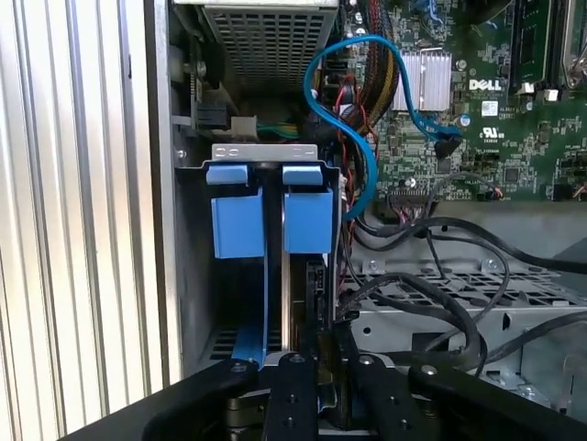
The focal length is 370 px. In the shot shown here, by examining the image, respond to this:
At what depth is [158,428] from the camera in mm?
80

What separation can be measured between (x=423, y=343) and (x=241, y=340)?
113mm

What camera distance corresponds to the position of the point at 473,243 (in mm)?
314

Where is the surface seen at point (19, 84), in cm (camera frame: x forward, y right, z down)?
(28.4, -21.6, -11.2)

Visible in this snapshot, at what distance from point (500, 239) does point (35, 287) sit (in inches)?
15.64

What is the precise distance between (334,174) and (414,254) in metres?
0.184

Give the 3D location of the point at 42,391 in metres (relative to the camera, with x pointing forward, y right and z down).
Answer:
(0.313, -0.218, 0.145)

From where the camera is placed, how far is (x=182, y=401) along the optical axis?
88 mm

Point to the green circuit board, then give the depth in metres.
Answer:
(514, 138), 0.295 metres

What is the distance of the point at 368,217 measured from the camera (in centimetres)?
30.1

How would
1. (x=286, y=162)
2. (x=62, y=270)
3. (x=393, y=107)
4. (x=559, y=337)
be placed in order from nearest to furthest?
(x=286, y=162)
(x=559, y=337)
(x=393, y=107)
(x=62, y=270)

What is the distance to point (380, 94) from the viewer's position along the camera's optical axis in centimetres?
22.4

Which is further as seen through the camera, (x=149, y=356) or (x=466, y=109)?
(x=149, y=356)

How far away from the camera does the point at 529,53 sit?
0.268 m

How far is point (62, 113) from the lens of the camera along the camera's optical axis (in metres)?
0.289

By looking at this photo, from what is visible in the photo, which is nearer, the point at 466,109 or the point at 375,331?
the point at 375,331

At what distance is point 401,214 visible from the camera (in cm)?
29.2

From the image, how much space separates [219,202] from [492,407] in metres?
0.117

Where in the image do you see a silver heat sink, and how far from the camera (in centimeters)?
(424, 79), 27.8 centimeters

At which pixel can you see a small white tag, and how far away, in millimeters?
(489, 108), 290 millimeters
